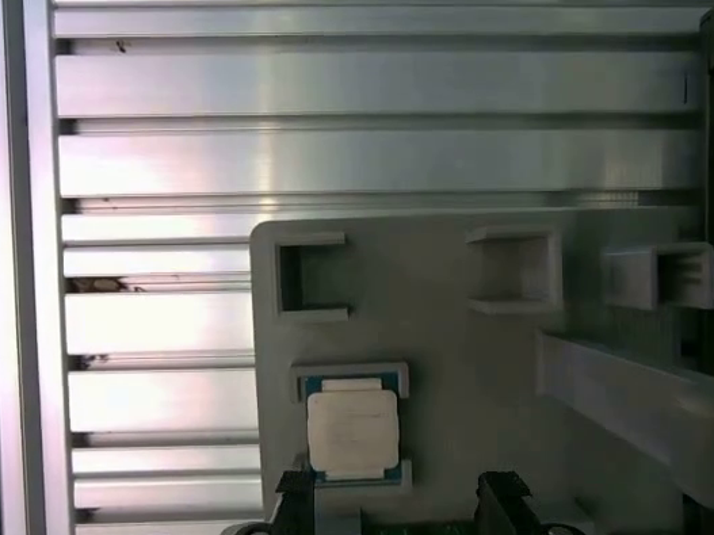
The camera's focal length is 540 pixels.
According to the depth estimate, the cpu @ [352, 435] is 25 centimetres from the camera.
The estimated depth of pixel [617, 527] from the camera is 27 centimetres.
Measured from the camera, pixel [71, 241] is 27 centimetres away.
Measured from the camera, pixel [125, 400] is 27 centimetres away.
